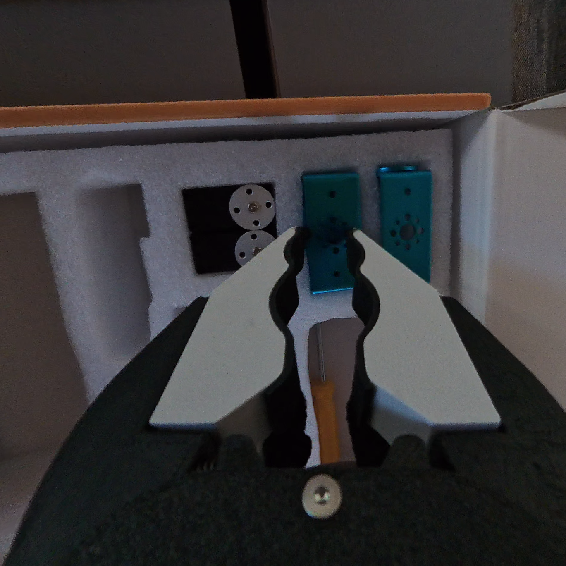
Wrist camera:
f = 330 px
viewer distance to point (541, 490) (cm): 5
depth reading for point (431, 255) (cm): 16
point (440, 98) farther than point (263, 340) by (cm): 4
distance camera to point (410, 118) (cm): 13
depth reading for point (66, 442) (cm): 7
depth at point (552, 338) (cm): 15
